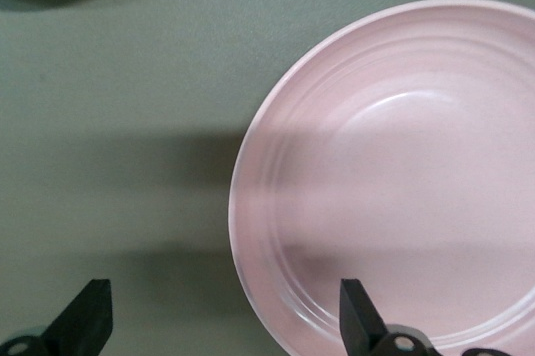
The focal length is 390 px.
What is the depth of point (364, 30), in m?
0.175
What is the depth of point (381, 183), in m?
0.200
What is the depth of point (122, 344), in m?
0.221
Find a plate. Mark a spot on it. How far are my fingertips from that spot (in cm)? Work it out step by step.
Where the fingertips would meet: pixel (226, 287), depth ~ 16.4 cm
Plate: pixel (402, 166), depth ~ 19.8 cm
Forward = object depth - fingertip depth = 19.8 - 16.4 = 3.4 cm
Right of the fingertips ~ 8.8 cm
Down from the fingertips ~ -4.9 cm
Straight-line distance = sqrt(forward**2 + right**2 + down**2) = sqrt(3.4**2 + 8.8**2 + (-4.9)**2) = 10.6 cm
